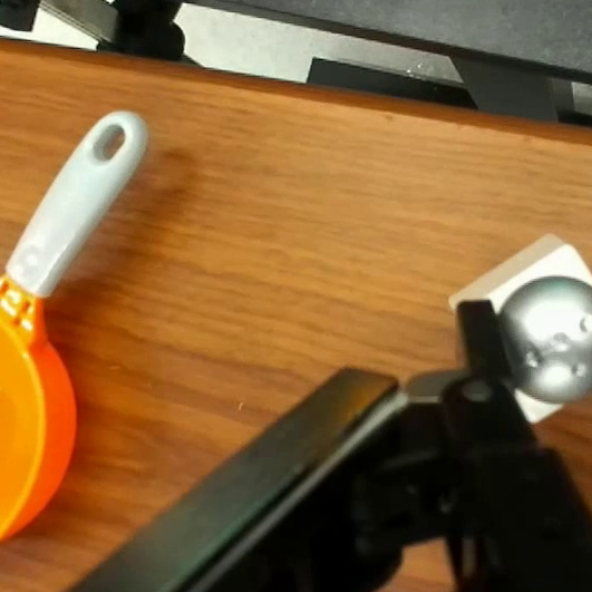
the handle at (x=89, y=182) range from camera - 0.252m.
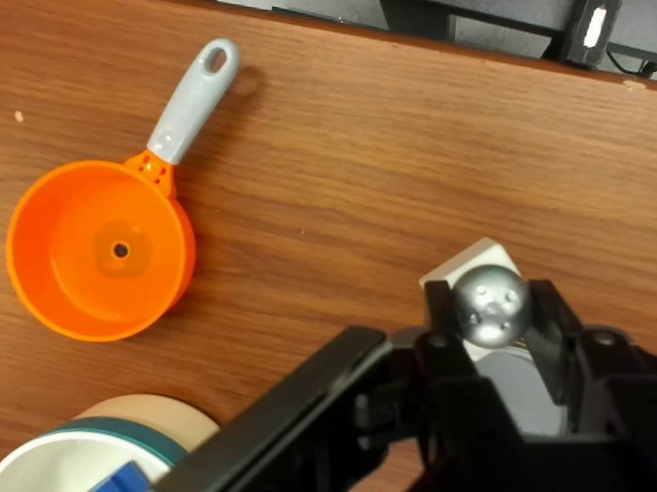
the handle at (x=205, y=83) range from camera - 0.251m.
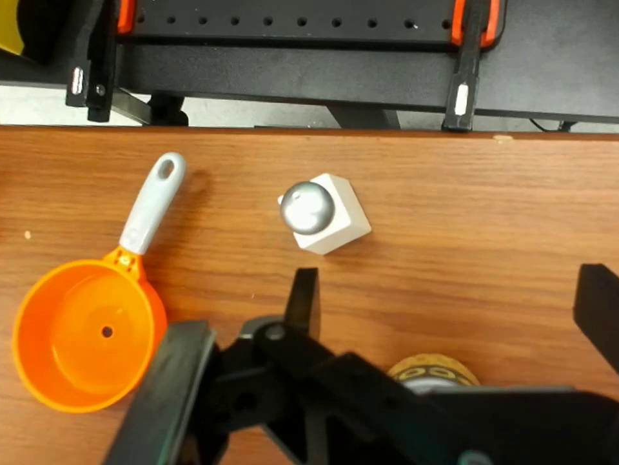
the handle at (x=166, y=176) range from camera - 0.288m.
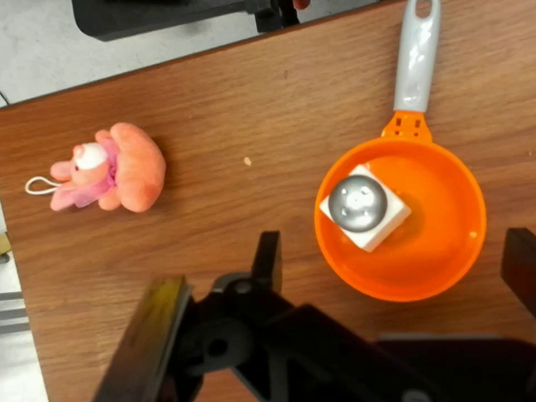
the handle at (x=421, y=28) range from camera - 0.209m.
